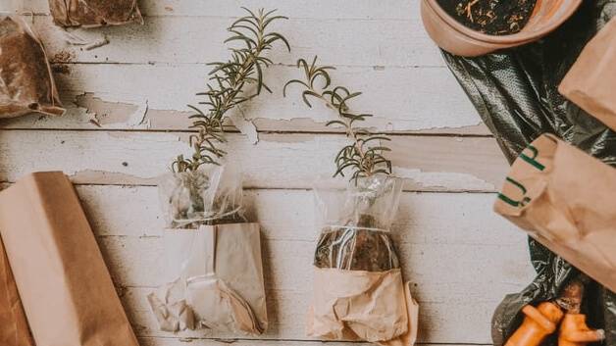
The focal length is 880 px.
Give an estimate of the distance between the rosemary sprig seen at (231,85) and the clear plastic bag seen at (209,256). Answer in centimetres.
Approximately 18.6 cm

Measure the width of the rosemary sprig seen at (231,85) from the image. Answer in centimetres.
Approximately 5.4 cm

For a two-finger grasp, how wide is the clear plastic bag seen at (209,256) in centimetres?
Approximately 10.1 cm

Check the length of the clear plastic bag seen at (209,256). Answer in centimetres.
Approximately 17.5 cm

